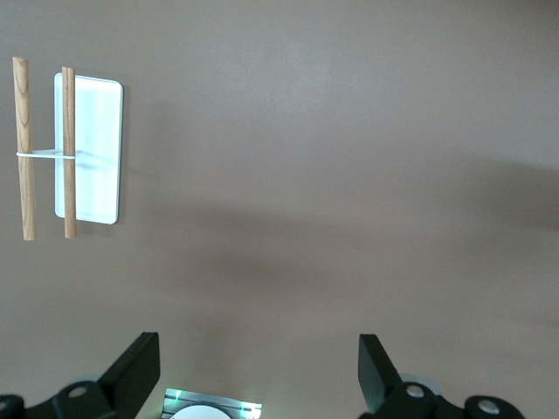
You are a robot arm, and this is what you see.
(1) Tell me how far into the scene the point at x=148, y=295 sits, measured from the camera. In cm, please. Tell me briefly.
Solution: The point at x=148, y=295 has a depth from the camera of 62.6 centimetres.
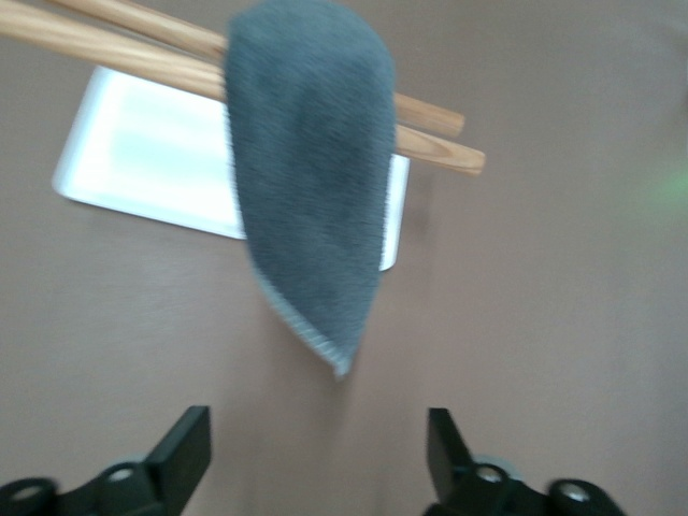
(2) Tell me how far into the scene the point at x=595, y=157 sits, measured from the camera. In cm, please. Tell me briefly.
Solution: The point at x=595, y=157 has a depth from the camera of 41.0 centimetres.
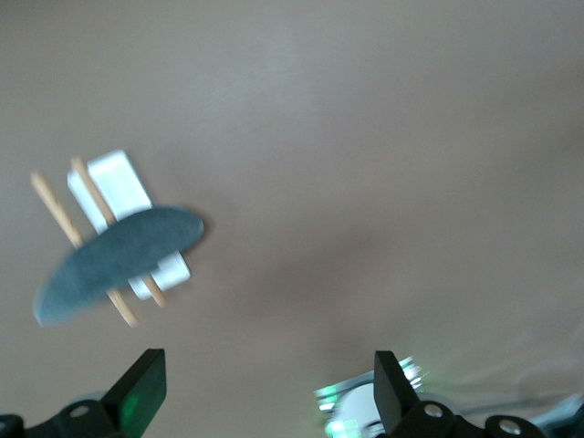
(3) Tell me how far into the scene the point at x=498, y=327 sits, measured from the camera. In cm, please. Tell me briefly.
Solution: The point at x=498, y=327 has a depth from the camera of 69.2 centimetres.
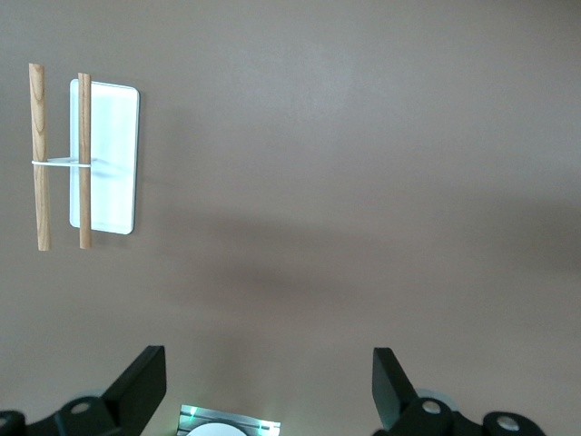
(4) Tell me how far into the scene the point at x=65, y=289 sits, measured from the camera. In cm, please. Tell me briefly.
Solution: The point at x=65, y=289 has a depth from the camera of 62.6 centimetres.
